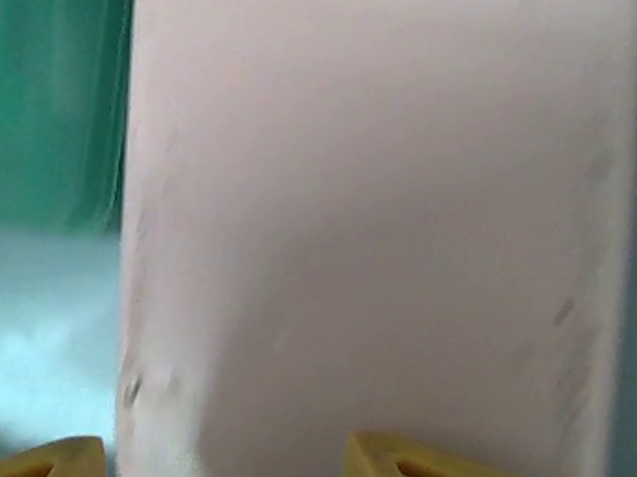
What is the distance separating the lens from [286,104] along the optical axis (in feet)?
0.317

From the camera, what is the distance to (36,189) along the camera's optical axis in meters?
0.119

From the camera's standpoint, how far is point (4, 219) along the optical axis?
0.394 feet

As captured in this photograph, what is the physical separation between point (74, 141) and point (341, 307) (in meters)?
0.055

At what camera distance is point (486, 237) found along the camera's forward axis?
0.094m

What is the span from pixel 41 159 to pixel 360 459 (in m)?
0.072

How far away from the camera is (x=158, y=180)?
100mm

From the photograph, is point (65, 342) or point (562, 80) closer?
point (562, 80)

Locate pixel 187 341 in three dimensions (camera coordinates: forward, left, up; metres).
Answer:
(0.098, 0.018, -0.014)

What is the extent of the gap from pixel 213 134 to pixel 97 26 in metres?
0.038

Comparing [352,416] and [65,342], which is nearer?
[352,416]

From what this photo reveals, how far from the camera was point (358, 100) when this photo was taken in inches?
3.77

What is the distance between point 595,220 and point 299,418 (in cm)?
4.4

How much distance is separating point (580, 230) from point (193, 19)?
0.185 ft

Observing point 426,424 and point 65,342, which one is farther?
point 65,342

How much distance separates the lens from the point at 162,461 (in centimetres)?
9.9

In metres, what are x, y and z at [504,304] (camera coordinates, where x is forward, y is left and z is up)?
(0.094, -0.023, -0.008)

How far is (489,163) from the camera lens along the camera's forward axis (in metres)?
0.094

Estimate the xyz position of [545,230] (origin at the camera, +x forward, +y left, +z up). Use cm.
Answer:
(9.3, -2.7, 0.1)

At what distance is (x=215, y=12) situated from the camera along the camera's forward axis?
97 mm

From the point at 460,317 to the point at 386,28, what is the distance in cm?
3.8
